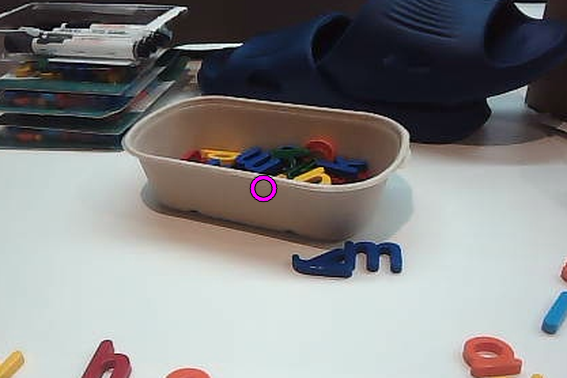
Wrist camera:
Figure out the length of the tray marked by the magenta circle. 16.5 centimeters
